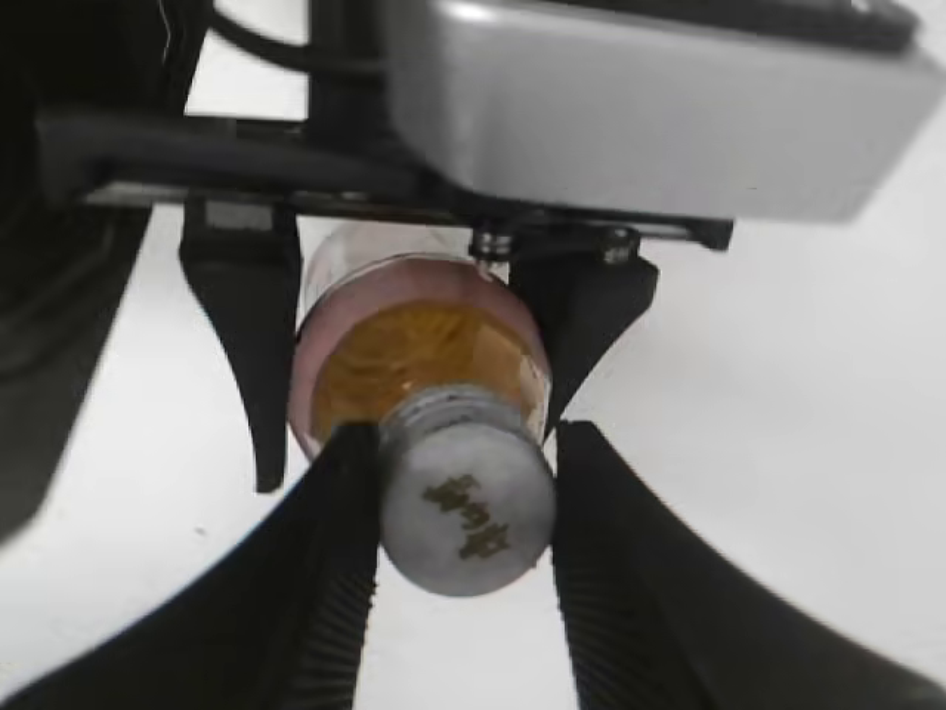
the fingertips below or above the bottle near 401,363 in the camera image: Below.
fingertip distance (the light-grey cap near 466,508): 1.4 cm.
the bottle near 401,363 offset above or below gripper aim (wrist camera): 0.7 cm up.
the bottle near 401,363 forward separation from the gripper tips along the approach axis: 3.0 cm.
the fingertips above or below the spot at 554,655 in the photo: Above.
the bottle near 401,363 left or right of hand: Left.
